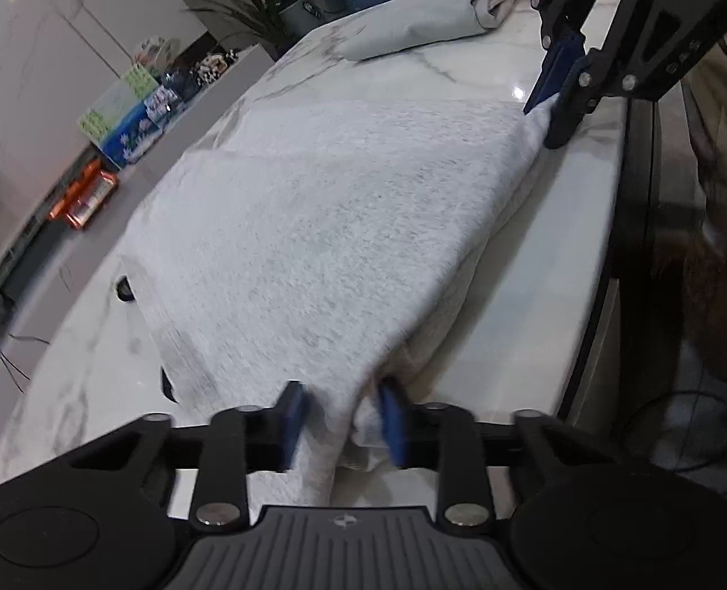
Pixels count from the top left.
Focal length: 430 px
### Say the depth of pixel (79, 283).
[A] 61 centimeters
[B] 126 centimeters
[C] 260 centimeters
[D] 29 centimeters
B

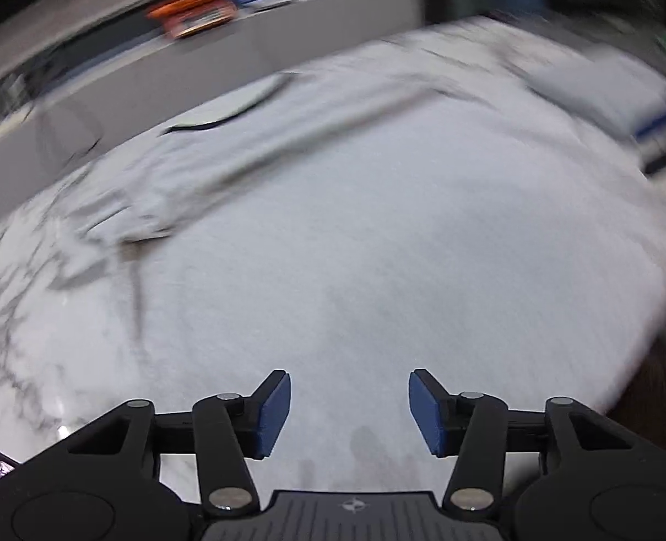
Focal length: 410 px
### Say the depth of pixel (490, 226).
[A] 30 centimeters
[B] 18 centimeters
A

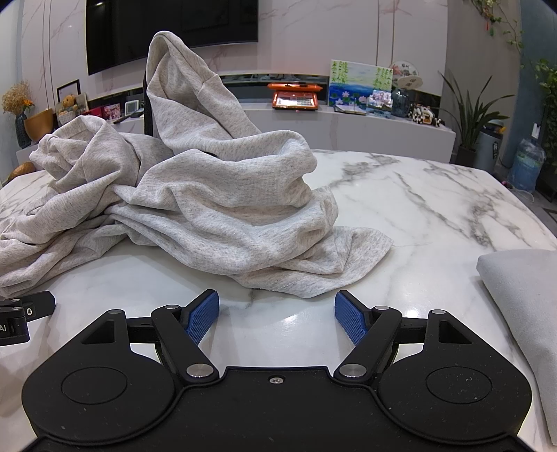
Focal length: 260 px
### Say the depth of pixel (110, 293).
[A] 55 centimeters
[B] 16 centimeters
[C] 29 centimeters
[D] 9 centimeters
B

